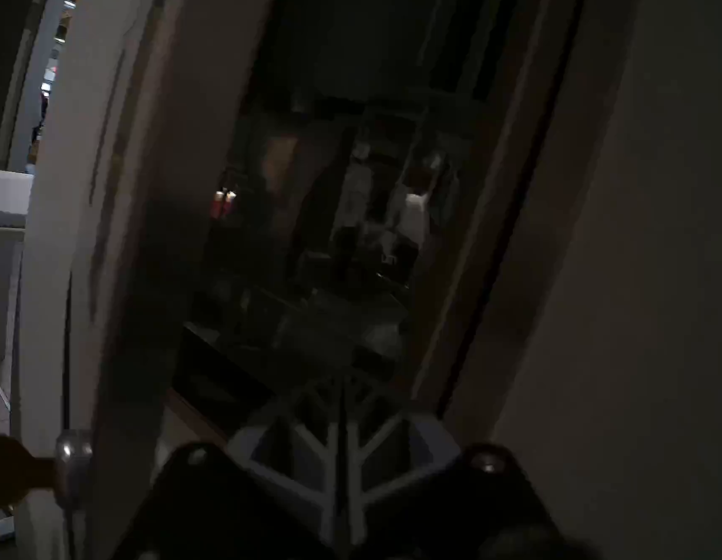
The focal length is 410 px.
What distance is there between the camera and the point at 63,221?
16.81 inches

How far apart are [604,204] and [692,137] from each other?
4.7 cm

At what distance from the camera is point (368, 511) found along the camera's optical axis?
0.069 metres

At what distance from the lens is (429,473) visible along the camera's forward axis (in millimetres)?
76

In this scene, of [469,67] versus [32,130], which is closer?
[469,67]

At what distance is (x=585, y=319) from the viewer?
17.8 centimetres

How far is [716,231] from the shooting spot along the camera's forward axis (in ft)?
0.494

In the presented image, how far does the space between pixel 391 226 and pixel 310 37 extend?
136 mm

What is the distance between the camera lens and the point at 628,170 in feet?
0.550

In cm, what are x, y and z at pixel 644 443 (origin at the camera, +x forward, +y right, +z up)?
(16.5, 12.3, -7.1)

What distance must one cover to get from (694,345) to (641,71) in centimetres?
12.0

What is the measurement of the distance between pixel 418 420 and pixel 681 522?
161mm

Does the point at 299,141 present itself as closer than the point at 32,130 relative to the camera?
Yes

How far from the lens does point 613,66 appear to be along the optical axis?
164 mm

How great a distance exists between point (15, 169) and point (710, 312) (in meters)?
2.098

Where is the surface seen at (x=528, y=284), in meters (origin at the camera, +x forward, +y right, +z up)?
(0.185, 0.076, -0.002)

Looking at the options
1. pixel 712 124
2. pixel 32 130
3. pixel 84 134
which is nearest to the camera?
pixel 712 124

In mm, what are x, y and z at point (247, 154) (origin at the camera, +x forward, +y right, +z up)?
(226, -64, 71)

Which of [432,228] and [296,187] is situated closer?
[432,228]

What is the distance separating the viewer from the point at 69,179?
0.419 meters

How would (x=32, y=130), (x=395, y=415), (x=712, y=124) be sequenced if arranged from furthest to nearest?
(x=32, y=130) → (x=712, y=124) → (x=395, y=415)

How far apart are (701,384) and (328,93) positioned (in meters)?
0.217

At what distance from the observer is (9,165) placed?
1.423 m
